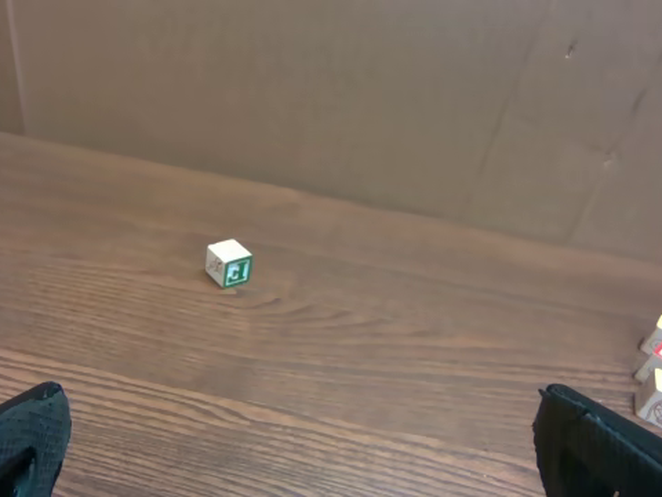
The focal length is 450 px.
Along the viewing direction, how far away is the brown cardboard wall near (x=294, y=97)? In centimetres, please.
~56.4 centimetres
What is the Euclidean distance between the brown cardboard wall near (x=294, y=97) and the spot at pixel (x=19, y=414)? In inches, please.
~21.2 inches
